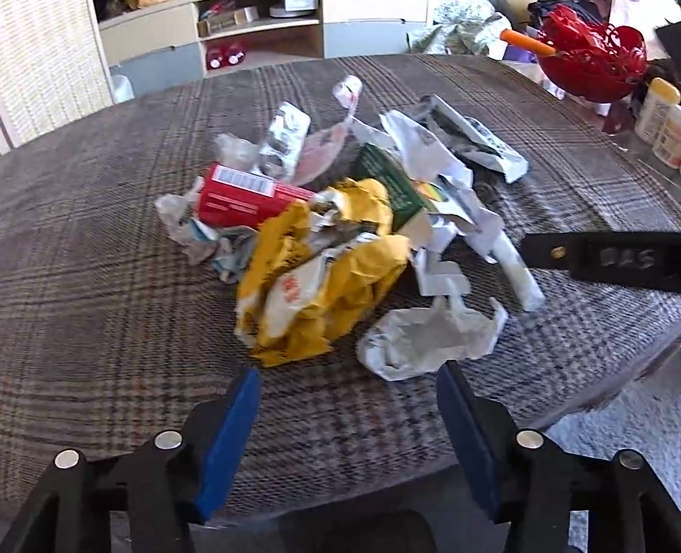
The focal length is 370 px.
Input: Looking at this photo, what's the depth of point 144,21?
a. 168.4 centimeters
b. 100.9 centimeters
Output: b. 100.9 centimeters
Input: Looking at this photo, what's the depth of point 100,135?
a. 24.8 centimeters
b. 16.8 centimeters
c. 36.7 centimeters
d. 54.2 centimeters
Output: c. 36.7 centimeters
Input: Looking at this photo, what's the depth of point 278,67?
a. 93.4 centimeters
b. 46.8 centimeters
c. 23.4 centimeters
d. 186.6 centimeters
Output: b. 46.8 centimeters
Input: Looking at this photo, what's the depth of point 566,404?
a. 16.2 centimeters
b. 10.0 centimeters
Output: a. 16.2 centimeters
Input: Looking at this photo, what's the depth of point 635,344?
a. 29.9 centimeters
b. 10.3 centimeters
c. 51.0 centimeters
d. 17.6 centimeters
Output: d. 17.6 centimeters
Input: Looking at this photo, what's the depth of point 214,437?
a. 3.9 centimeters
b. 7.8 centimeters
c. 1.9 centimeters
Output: b. 7.8 centimeters
